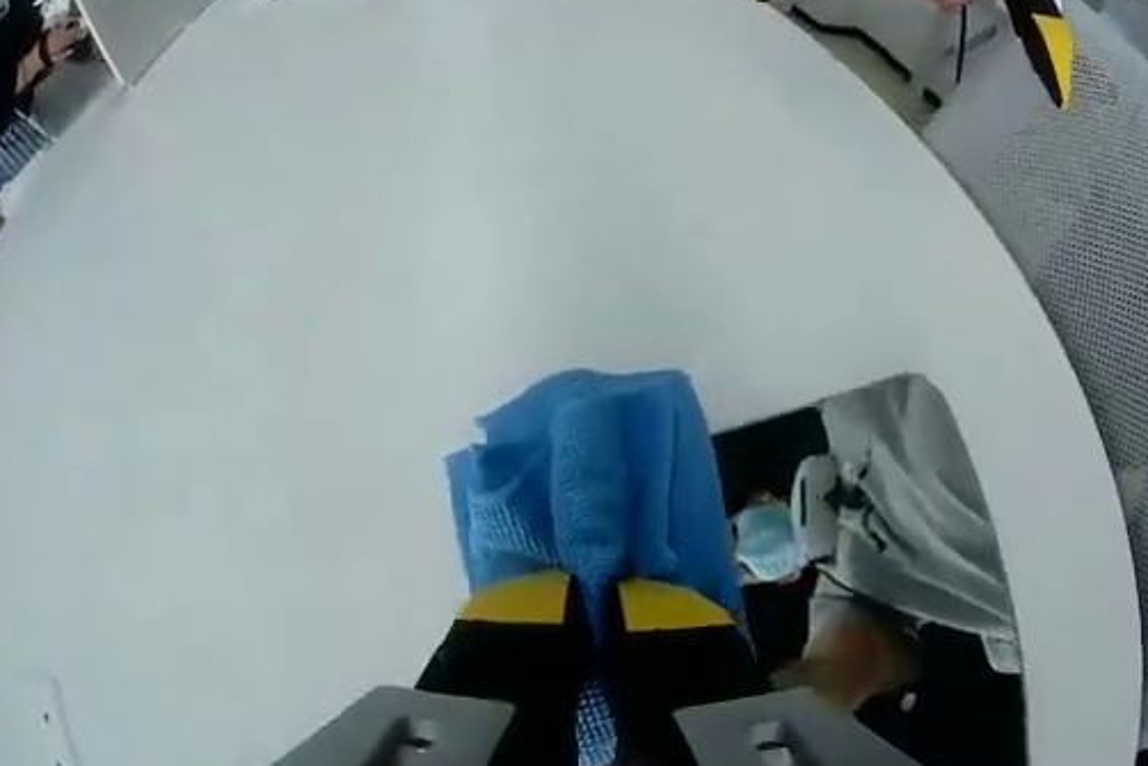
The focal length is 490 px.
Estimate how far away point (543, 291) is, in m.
0.179
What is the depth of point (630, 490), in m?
0.120
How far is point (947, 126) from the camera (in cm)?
20.2
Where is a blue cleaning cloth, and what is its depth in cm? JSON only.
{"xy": [588, 481], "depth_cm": 11.7}
